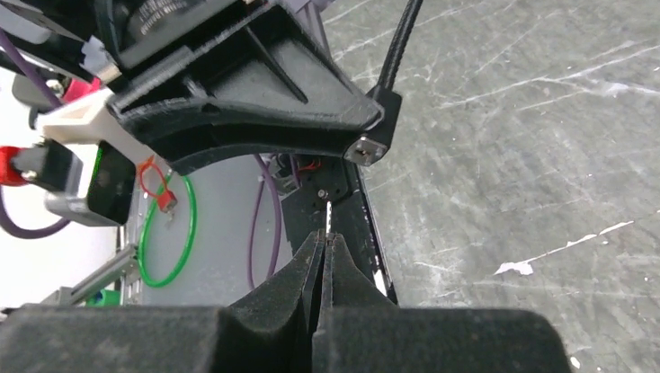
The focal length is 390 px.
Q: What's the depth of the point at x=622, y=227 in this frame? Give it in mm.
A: 299
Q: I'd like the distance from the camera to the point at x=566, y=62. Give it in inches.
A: 14.6
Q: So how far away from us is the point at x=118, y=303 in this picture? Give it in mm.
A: 776
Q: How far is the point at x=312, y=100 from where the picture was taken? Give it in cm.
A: 19.4
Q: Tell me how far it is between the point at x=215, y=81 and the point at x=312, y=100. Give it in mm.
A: 51
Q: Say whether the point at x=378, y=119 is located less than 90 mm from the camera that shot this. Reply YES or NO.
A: NO.
